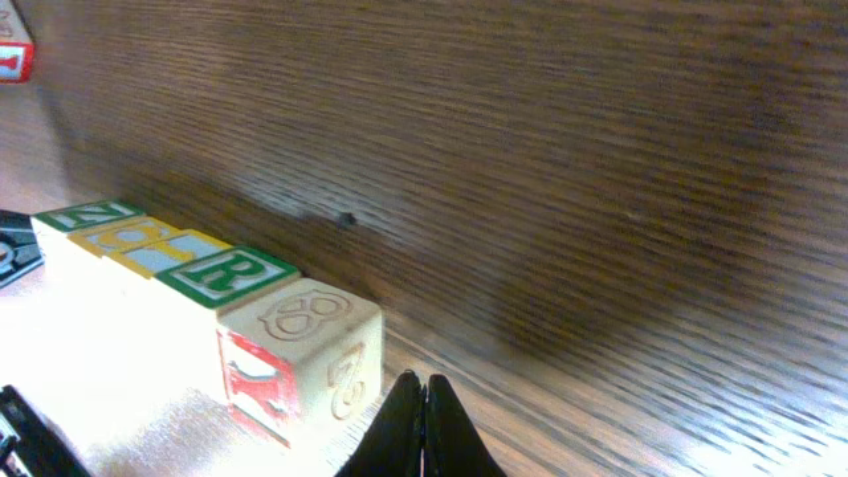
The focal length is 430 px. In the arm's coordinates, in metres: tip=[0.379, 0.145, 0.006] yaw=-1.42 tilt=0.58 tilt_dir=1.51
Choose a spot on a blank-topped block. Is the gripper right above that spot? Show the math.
Blank-topped block: at (301, 345)
Where the gripper would land: (450, 363)
Error right in the image ≈ -0.025 m
Error up in the image ≈ 0.009 m
Image right, in the arm's axes = (cos(yaw), sin(yaw)) = (cos(-1.42), sin(-1.42)) = (0.150, -0.989)
Image up, in the arm's axes = (-sin(yaw), cos(yaw)) = (0.989, 0.150)
Move = error right × image right + error up × image up = -0.025 × (0.150, -0.989) + 0.009 × (0.989, 0.150) = (0.005, 0.026) m
Target = tip + move = (0.379, 0.145) + (0.005, 0.026) = (0.384, 0.171) m
Length of the move = √(0.005² + 0.026²) = 0.026 m
Lined up (within 0.02 m)? 0.026 ≥ 0.02, so no
